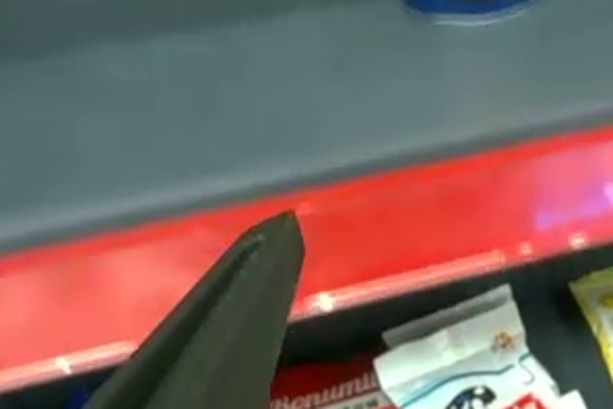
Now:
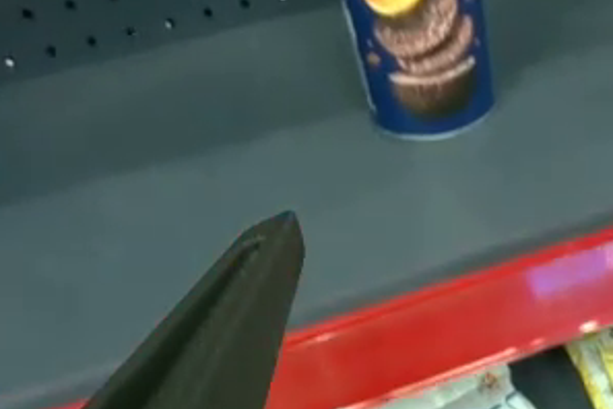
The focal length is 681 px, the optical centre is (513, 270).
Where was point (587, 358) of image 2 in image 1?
[607, 328]
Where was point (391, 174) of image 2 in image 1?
[419, 52]
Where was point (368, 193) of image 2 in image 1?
[392, 68]
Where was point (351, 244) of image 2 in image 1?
[369, 113]
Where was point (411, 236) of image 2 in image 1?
[437, 108]
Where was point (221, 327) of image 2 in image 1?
on the gripper
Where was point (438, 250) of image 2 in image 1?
[466, 122]
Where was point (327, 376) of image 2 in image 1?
[328, 249]
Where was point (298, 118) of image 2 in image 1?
[322, 1]
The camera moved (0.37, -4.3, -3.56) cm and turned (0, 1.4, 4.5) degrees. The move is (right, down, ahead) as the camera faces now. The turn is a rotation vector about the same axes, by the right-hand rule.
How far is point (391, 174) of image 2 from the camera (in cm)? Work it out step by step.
Match in image 1: (419, 52)
Lens distortion: small
Corrected for the turn = (419, 52) rotated by (0, -1.4, -4.5) degrees = (385, 60)
Parallax in y = 60 - 174 = -114 px
Pixels from centre = 60 - 270 = -210 px
Depth = (focal length * move down - pixels from centre * move ahead) / parallax = (681 * (-4.3) - (-210) * (-3.56)) / (-114) = (-2928.3 - 747.6) / (-114) = -3675.9 / (-114) = 32.2 cm
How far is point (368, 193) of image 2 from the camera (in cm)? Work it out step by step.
Match in image 1: (392, 68)
Lens distortion: small
Corrected for the turn = (392, 68) rotated by (0, -1.4, -4.5) degrees = (359, 78)
Parallax in y = 78 - 193 = -115 px
Pixels from centre = 78 - 270 = -192 px
Depth = (focal length * move down - pixels from centre * move ahead) / parallax = (681 * (-4.3) - (-192) * (-3.56)) / (-115) = (-2928.3 - 683.52) / (-115) = -3611.82 / (-115) = 31.4 cm
